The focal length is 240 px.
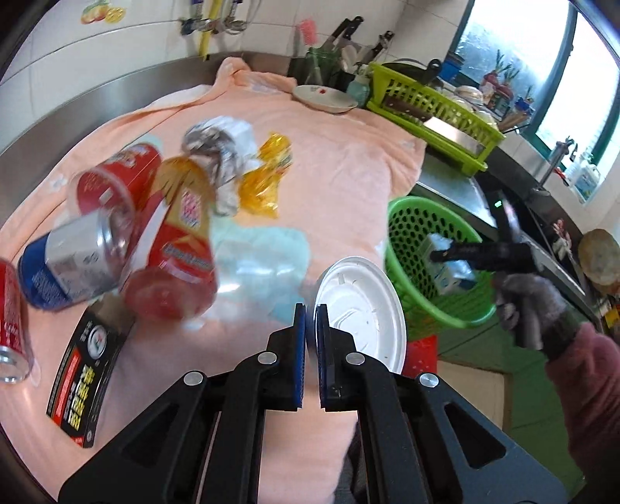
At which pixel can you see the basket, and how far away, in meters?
(410, 216), 0.453 meters

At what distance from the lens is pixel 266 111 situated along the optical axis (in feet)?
1.482

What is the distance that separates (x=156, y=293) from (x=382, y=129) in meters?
0.577

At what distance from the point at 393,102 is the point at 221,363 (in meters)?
0.624

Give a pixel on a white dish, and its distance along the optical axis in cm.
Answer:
(323, 99), 58.0 cm

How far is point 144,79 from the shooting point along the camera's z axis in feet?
0.949

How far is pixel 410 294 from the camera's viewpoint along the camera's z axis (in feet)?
0.954

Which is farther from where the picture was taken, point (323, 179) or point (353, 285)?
point (323, 179)

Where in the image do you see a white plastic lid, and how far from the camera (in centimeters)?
(362, 314), 15.8 centimeters

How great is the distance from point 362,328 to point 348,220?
6.18 inches

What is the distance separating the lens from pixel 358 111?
554 mm

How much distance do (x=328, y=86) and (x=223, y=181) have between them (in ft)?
2.170

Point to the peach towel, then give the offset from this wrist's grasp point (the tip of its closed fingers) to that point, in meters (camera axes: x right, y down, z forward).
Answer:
(341,166), offset (0.047, -0.169, 0.233)

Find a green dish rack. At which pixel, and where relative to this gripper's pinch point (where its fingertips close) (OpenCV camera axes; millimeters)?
(433,113), offset (318, -395, 360)

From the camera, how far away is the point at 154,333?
15.0 cm

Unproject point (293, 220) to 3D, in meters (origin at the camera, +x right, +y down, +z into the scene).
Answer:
(-0.021, -0.034, 0.263)

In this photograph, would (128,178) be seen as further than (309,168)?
No

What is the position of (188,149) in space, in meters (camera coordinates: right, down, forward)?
(-0.119, -0.097, 0.193)

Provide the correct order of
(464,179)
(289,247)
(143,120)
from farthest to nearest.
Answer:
1. (464,179)
2. (143,120)
3. (289,247)

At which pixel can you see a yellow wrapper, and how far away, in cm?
(267, 174), 23.2 cm

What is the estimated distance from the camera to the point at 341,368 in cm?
7.7

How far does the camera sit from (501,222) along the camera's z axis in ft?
0.778

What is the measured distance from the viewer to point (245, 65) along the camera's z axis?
531 mm
